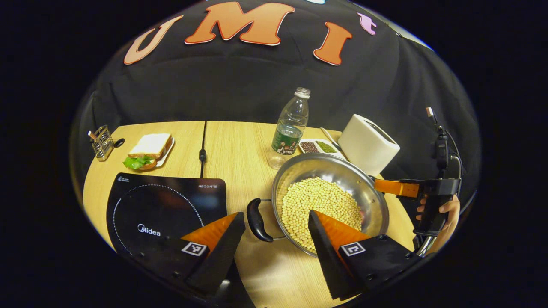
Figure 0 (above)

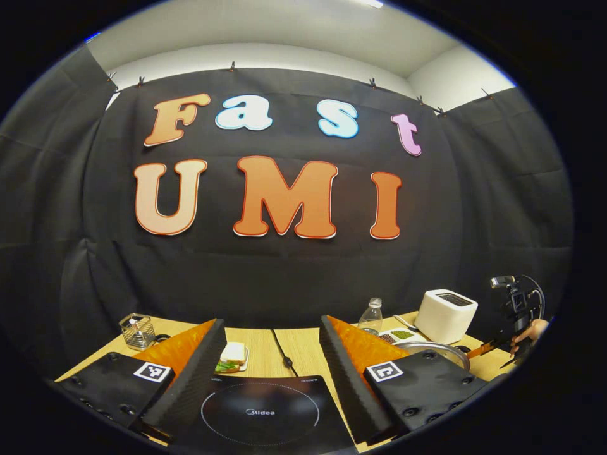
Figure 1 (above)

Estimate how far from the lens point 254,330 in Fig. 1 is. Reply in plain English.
The camera depth at point 254,330 in Fig. 1 is 570 mm.

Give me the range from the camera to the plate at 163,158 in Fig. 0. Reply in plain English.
By my estimate, the plate at 163,158 in Fig. 0 is 261 mm from the camera.

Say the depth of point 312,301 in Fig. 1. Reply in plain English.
Looking through the camera, point 312,301 in Fig. 1 is about 693 mm away.

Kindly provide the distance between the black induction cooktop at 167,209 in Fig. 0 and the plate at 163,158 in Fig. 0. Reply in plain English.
The black induction cooktop at 167,209 in Fig. 0 and the plate at 163,158 in Fig. 0 sit about 195 mm from each other.

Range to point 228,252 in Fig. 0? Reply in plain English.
The estimated depth of point 228,252 in Fig. 0 from the camera is 77 mm.

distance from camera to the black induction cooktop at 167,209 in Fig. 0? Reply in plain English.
The black induction cooktop at 167,209 in Fig. 0 lies at roughly 133 mm from the camera.

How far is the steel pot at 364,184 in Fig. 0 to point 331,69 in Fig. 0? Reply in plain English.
The steel pot at 364,184 in Fig. 0 and point 331,69 in Fig. 0 are 495 mm apart.

